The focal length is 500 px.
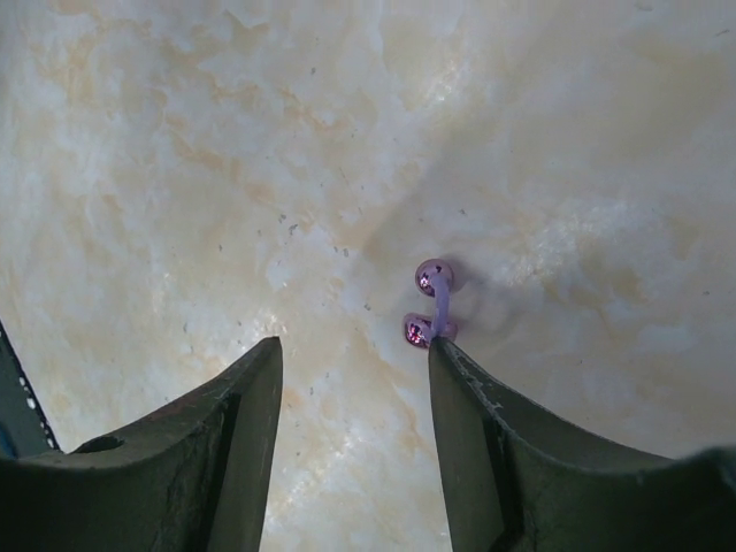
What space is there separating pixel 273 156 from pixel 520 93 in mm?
102

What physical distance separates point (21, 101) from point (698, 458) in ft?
1.332

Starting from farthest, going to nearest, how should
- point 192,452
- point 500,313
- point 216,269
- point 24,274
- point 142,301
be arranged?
1. point 24,274
2. point 142,301
3. point 216,269
4. point 500,313
5. point 192,452

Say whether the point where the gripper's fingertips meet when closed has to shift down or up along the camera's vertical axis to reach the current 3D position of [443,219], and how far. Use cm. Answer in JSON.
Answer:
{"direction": "up", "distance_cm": 4.0}

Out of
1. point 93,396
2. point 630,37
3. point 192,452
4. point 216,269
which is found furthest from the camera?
point 93,396

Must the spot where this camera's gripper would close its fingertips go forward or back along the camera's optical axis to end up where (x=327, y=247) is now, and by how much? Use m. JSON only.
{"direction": "forward", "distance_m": 0.046}

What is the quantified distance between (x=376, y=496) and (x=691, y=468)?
0.570ft

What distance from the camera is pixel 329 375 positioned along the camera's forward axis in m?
0.200

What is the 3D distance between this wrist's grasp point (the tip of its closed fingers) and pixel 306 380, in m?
0.066

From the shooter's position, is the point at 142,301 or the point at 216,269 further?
the point at 142,301

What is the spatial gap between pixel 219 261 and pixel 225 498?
0.524ft

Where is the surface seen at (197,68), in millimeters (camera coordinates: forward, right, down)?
(227, -78, -95)

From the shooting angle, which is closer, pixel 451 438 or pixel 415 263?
pixel 451 438

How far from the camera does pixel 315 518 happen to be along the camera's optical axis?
0.212 metres

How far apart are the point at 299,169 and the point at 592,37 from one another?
11.1 centimetres

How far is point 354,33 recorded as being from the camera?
17.8 centimetres

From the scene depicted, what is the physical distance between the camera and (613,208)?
0.450ft

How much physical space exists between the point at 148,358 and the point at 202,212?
0.093 metres

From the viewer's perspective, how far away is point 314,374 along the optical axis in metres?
0.205

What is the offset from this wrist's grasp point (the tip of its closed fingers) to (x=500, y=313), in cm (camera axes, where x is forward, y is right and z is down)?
(0.9, 4.6, -1.0)

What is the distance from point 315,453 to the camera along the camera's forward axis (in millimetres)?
208

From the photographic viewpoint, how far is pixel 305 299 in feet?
0.668

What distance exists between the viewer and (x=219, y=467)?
80 mm

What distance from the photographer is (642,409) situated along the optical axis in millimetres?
138

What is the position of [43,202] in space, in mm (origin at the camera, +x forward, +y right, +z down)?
(323, -212, -48)

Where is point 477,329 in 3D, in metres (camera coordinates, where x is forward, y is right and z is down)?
(0.163, 0.036, 0.018)
